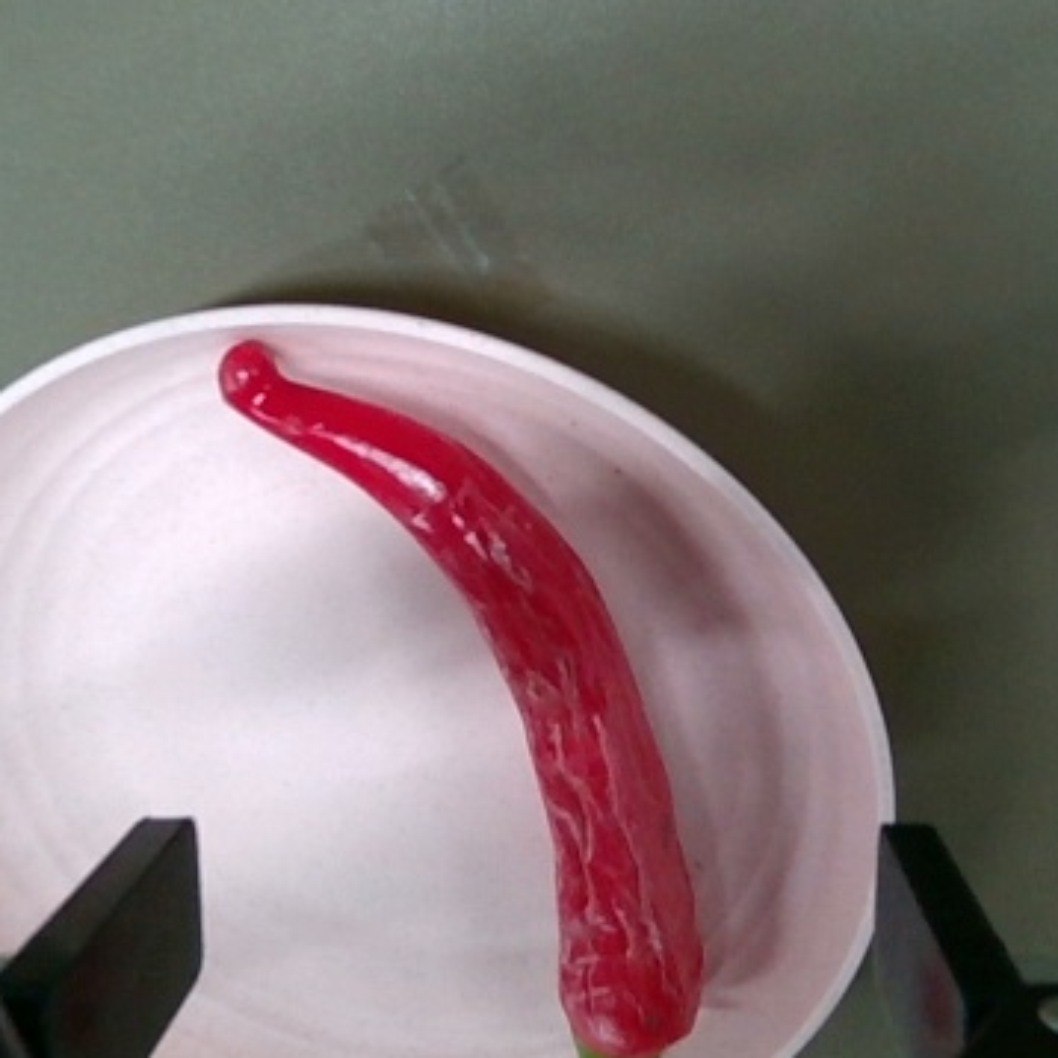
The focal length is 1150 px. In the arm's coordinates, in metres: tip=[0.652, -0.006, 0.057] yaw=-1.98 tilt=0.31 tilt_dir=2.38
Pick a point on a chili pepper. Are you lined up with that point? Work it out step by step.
Chili pepper: pixel (622, 876)
Going straight down, the gripper lands at: (577, 696)
Offset right in the picture: about 0.007 m
Offset up in the picture: about -0.037 m
Picture right, in the arm's axes = (cos(yaw), sin(yaw)) = (cos(-1.98), sin(-1.98)) = (-0.398, -0.917)
Picture up, in the arm's axes = (-sin(yaw), cos(yaw)) = (0.917, -0.398)
Move = offset right * picture right + offset up * picture up = 0.007 * (-0.398, -0.917) + (-0.037) * (0.917, -0.398) = (-0.037, 0.008) m
New position = tip + move = (0.652, -0.006) + (-0.037, 0.008) = (0.615, 0.002) m
Length of the move = sqrt((-0.037)^2 + 0.008^2) = 0.038 m
Lined up (within 0.02 m)? 0.038 >= 0.02, so no
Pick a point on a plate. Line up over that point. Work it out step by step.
Plate: pixel (128, 616)
Going straight down, the gripper lands at: (577, 696)
Offset right in the picture: about -0.094 m
Offset up in the picture: about -0.002 m
Picture right, in the arm's axes = (cos(yaw), sin(yaw)) = (cos(-1.98), sin(-1.98)) = (-0.398, -0.917)
Picture up, in the arm's axes = (-sin(yaw), cos(yaw)) = (0.917, -0.398)
Move = offset right * picture right + offset up * picture up = -0.094 * (-0.398, -0.917) + (-0.002) * (0.917, -0.398) = (0.036, 0.087) m
New position = tip + move = (0.652, -0.006) + (0.036, 0.087) = (0.688, 0.081) m
Length of the move = sqrt(0.036^2 + 0.087^2) = 0.094 m
Lined up already (within 0.02 m)? 0.094 >= 0.02, so no
